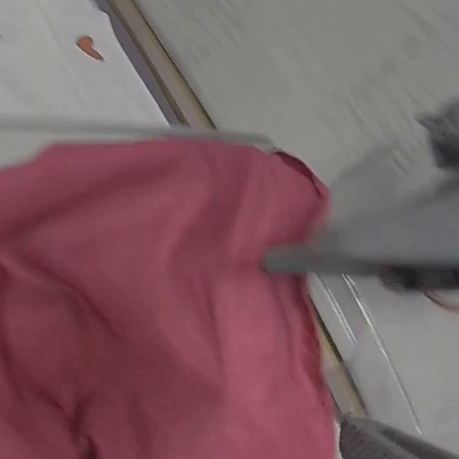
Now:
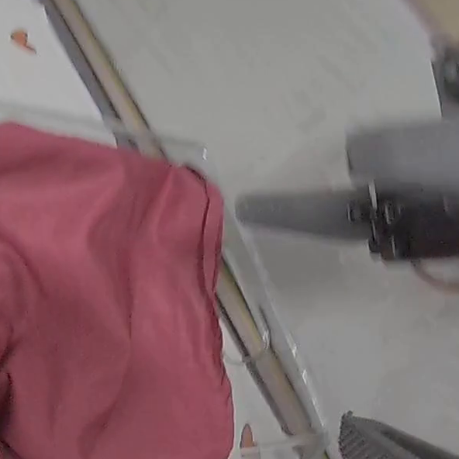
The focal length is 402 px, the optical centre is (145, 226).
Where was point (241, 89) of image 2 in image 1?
[320, 101]
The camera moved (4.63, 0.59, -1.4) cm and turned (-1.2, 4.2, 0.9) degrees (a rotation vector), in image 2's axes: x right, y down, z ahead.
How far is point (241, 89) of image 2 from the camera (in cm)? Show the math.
Match in image 1: (320, 101)
Lens distortion: too large to triangulate
Depth by eye ≈ 39.6 cm
